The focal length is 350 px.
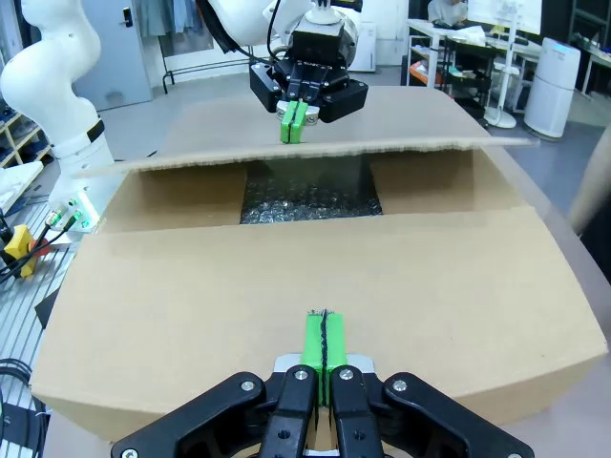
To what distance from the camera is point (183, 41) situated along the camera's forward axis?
340.4 cm

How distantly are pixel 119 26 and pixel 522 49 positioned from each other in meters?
3.860

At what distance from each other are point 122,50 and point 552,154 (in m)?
4.202

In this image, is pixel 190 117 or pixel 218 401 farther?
pixel 190 117

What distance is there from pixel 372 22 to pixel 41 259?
377.8 cm

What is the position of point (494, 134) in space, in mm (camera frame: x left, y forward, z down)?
(-1515, 2423, -839)

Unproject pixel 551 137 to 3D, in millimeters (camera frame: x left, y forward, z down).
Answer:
(-2161, 2421, -883)

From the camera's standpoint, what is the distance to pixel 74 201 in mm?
578

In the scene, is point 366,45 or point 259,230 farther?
point 366,45

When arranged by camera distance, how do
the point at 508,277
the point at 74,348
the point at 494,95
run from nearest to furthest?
the point at 74,348 < the point at 508,277 < the point at 494,95

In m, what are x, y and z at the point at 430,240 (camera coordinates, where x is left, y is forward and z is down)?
(-0.078, 0.208, 0.002)

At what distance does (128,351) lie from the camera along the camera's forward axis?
0.161m

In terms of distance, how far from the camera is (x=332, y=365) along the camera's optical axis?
4.51 inches

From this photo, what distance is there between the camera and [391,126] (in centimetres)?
57.1

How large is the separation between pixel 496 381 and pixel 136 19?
3971mm

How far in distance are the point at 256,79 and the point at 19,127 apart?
3.420m

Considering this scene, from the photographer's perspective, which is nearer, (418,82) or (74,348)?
(74,348)

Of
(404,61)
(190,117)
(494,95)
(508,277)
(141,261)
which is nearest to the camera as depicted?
(508,277)

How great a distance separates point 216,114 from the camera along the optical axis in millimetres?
644

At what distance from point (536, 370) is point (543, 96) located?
3013 millimetres

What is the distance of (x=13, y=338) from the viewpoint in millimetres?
437

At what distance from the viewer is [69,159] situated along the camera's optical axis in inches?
21.03

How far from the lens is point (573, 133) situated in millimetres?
2544
